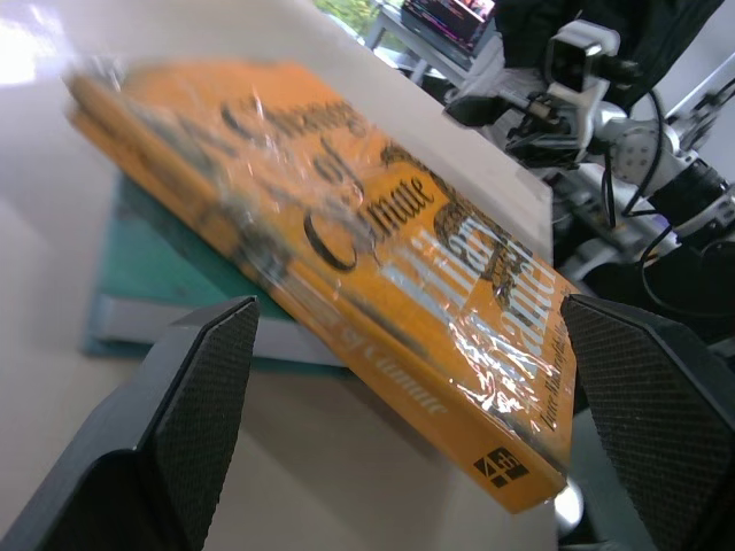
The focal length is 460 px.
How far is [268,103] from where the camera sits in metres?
0.234

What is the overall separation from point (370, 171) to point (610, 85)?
0.306m

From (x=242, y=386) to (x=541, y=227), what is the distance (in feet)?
1.694

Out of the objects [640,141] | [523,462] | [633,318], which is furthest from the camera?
[640,141]

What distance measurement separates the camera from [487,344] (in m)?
0.186

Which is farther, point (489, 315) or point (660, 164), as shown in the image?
point (660, 164)

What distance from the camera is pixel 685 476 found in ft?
0.209

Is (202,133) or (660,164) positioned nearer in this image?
(202,133)

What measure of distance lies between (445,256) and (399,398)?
83 mm

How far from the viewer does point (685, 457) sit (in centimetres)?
6.4

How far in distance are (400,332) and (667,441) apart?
0.101m

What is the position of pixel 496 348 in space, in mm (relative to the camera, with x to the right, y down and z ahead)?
(53, 30, 188)

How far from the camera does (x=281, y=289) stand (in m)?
0.166

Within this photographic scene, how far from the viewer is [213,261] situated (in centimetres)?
17.4

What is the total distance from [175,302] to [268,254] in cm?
3.5

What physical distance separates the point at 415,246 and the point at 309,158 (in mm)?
66

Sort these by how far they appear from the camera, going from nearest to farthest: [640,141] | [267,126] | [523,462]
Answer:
[523,462]
[267,126]
[640,141]

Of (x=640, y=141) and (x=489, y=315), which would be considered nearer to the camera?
(x=489, y=315)

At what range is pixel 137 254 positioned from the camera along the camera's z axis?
15.8cm

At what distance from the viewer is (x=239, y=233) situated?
0.163 m

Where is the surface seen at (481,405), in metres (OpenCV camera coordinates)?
(0.039, 0.044, 0.155)

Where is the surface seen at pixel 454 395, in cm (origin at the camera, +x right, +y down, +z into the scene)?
(3.0, 4.0, 15.5)

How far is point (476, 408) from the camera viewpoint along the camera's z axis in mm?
154
